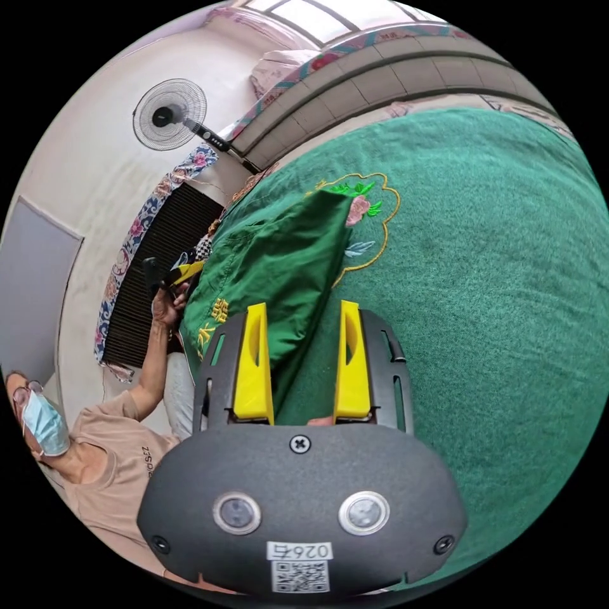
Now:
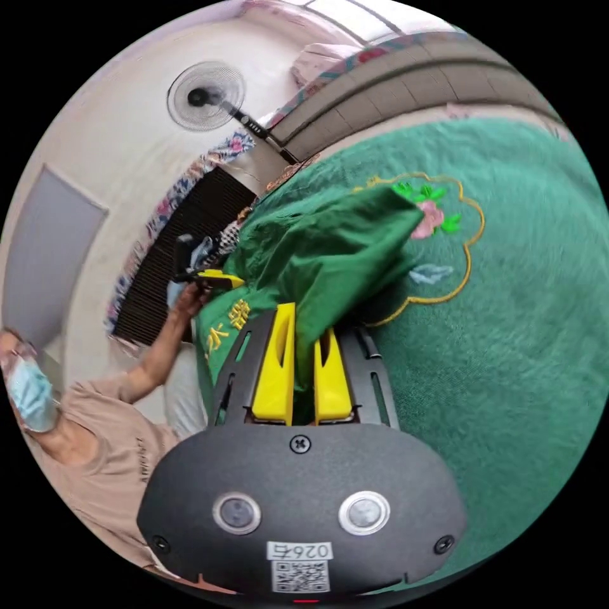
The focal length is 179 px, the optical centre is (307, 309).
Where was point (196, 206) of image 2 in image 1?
[168, 224]
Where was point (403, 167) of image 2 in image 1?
[344, 170]
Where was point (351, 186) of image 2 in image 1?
[304, 191]
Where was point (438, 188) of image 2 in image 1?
[368, 183]
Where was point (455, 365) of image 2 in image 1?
[380, 306]
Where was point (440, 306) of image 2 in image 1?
[366, 269]
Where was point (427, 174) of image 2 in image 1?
[361, 173]
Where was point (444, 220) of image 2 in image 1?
[370, 207]
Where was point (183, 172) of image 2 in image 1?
[152, 192]
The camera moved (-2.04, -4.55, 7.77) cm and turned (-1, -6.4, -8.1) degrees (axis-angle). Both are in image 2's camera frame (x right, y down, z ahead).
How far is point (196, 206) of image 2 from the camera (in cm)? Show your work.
Same point in image 1: (168, 224)
Lens distortion: too large to triangulate
Depth by eye ≈ 116.3 cm
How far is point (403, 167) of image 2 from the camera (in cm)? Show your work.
Same point in image 1: (344, 170)
Lens distortion: too large to triangulate
Depth by eye ≈ 28.2 cm
